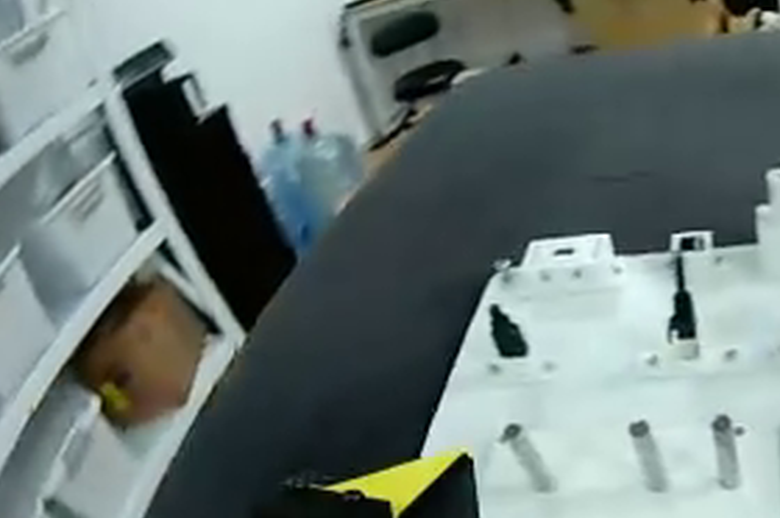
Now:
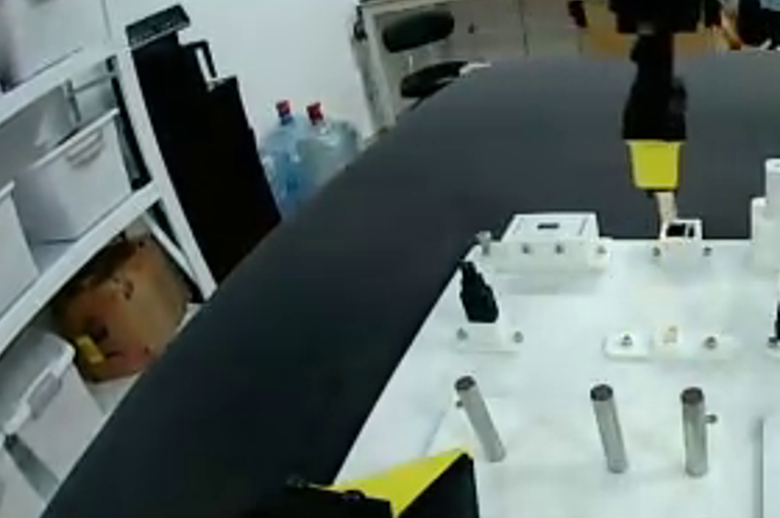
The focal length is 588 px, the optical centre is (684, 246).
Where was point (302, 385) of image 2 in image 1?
[349, 431]
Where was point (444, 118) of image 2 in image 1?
[446, 140]
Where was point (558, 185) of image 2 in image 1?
[564, 198]
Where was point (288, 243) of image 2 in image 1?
[309, 286]
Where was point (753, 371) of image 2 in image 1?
[773, 379]
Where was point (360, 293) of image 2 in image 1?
[390, 332]
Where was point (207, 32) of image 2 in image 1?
[192, 62]
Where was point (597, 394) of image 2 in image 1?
[636, 428]
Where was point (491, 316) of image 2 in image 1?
[522, 350]
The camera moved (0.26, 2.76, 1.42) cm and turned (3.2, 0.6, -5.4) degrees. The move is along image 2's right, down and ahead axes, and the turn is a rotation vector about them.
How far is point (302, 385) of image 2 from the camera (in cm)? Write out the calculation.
Same point in image 1: (349, 431)
Lens distortion: too large to triangulate
Depth by eye ≈ 26.2 cm
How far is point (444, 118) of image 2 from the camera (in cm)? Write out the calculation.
Same point in image 1: (446, 140)
Lens distortion: too large to triangulate
Depth by eye ≈ 62.4 cm
